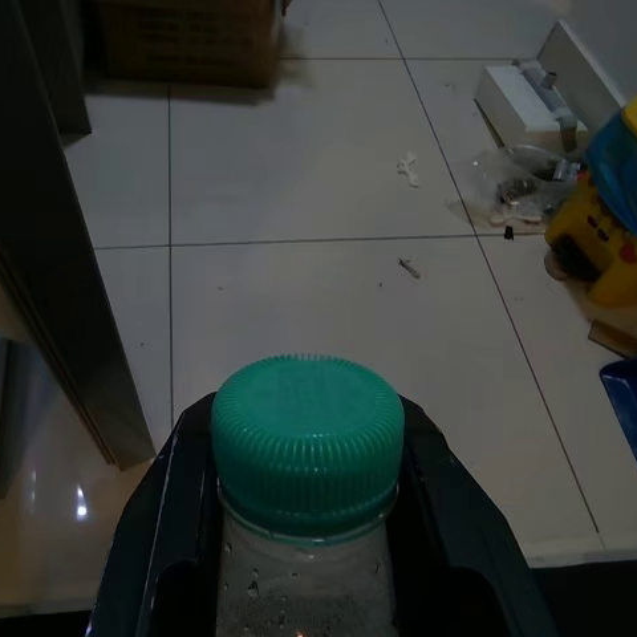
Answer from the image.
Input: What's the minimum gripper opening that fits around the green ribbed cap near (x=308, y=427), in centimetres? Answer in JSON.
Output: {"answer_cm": 2.4}
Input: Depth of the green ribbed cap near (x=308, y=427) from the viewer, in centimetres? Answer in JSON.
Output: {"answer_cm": 6.4}
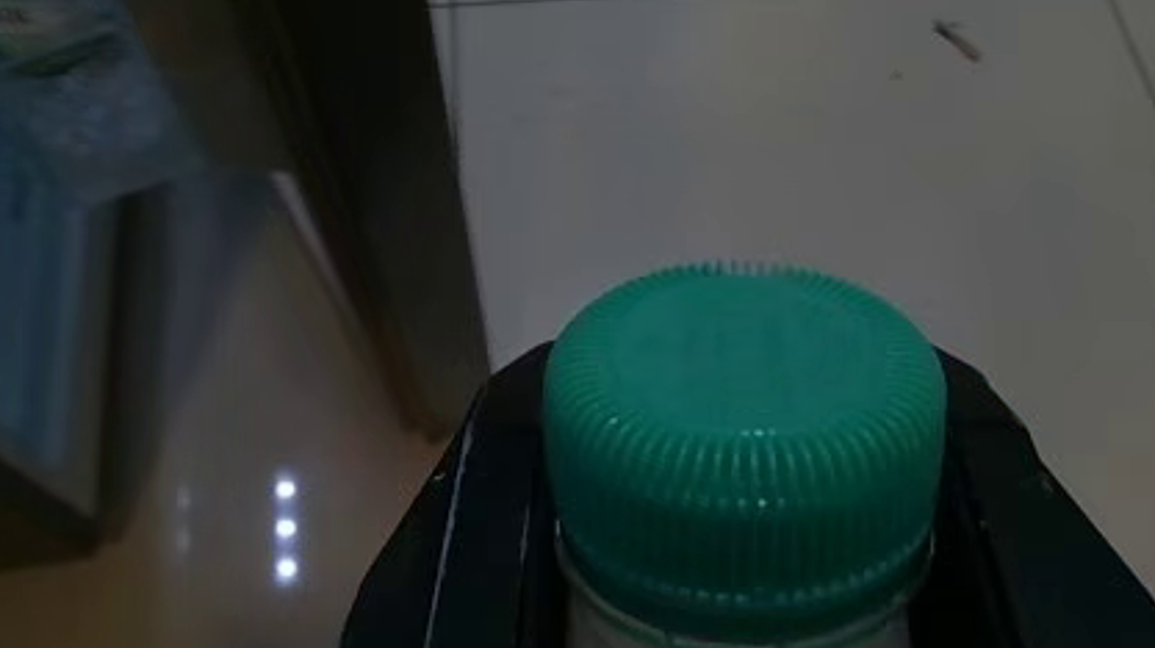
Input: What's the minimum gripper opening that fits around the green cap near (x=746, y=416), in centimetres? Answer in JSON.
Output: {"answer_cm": 2.4}
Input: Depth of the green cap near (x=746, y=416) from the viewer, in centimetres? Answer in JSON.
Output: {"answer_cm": 6.5}
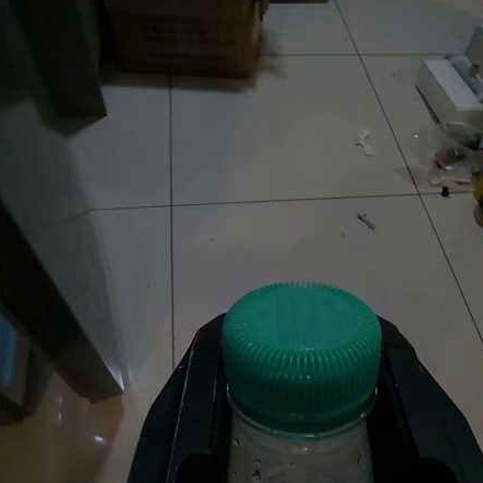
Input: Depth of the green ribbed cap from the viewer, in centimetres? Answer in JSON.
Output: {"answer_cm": 6.6}
